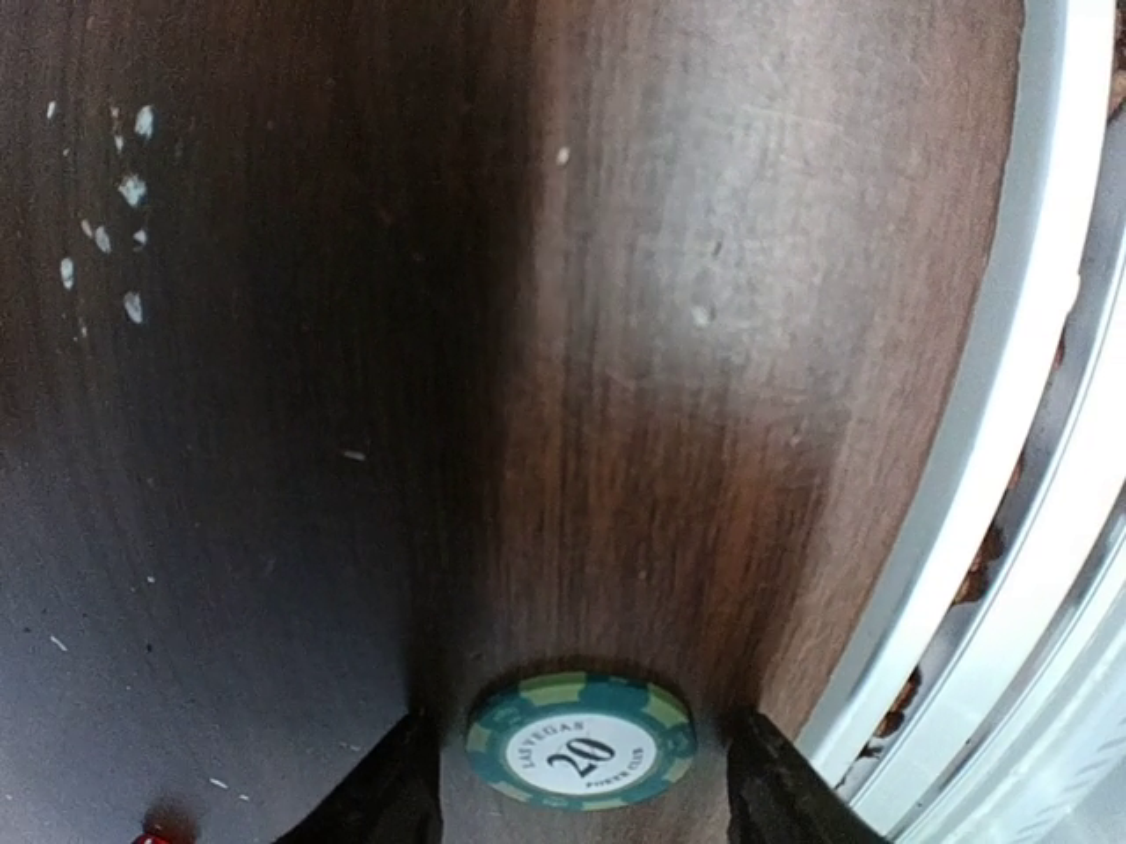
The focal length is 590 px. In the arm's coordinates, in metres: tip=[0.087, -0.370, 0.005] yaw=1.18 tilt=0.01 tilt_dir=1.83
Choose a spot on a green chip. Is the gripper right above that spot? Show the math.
Green chip: at (581, 742)
Spot straight below the gripper: (584, 745)
Error right in the image ≈ -0.001 m
Error up in the image ≈ 0.006 m
Image right, in the arm's axes = (cos(yaw), sin(yaw)) = (cos(1.18), sin(1.18)) = (0.381, 0.925)
Image up, in the arm's axes = (-sin(yaw), cos(yaw)) = (-0.925, 0.381)
Move = error right × image right + error up × image up = -0.001 × (0.381, 0.925) + 0.006 × (-0.925, 0.381) = (-0.006, 0.001) m
New position = tip + move = (0.087, -0.370) + (-0.006, 0.001) = (0.081, -0.369) m
Length of the move = √((-0.006)² + 0.001²) = 0.006 m
Lined up (within 0.02 m)? 0.006 < 0.02, so yes
